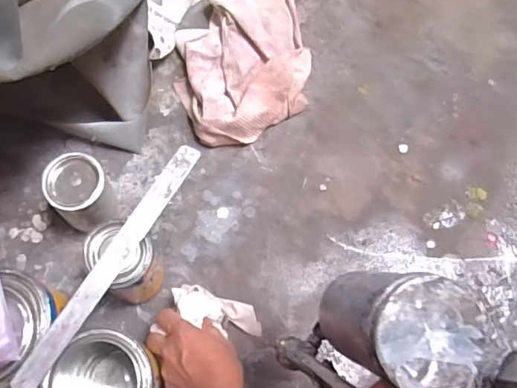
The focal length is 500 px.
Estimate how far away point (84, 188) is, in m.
0.597
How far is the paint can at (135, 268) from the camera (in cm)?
58.2
